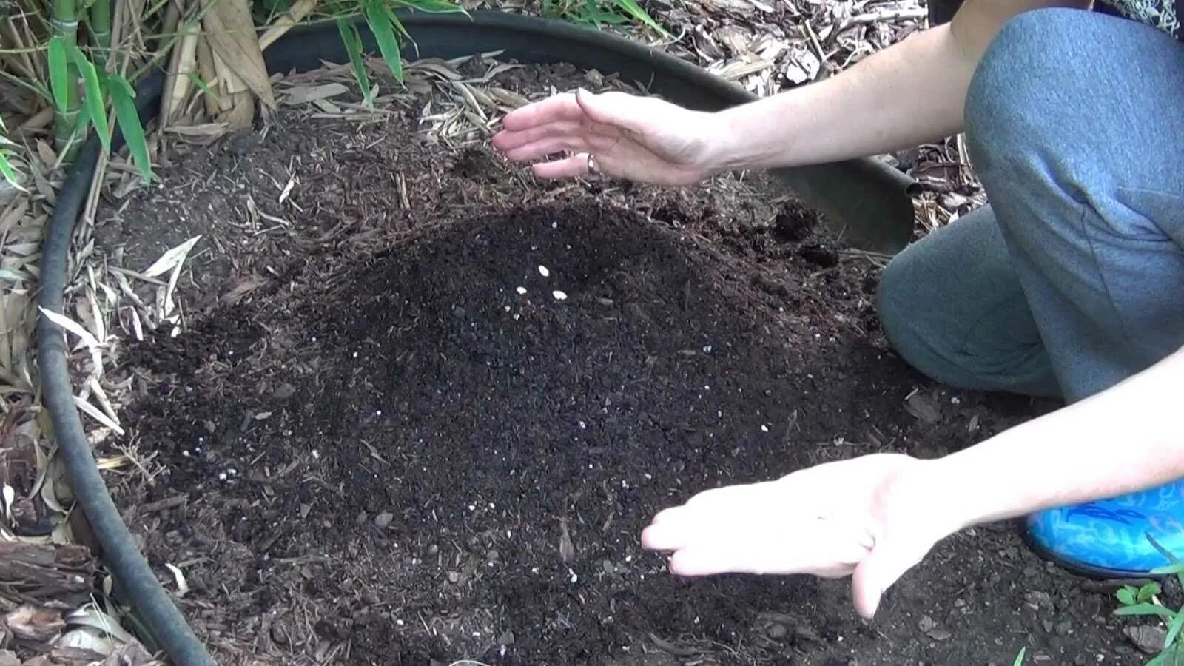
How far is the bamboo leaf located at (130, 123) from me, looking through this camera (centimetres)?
About 150 cm from the camera.
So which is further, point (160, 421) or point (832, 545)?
Point (160, 421) is further away.
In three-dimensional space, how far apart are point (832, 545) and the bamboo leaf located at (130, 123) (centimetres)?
70 cm or so.
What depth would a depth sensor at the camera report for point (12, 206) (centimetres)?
Around 159 cm.
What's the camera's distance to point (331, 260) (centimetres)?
Estimated at 163 cm.
